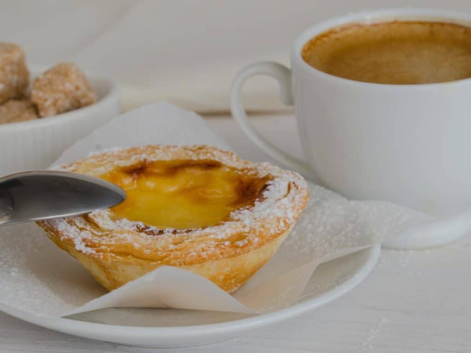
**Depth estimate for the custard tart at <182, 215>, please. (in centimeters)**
30 cm

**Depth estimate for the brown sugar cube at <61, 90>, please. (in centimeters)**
39 cm

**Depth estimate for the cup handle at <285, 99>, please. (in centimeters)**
37 cm

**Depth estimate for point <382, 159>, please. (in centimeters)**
33 cm

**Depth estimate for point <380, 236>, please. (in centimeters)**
31 cm

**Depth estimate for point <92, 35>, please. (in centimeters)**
54 cm

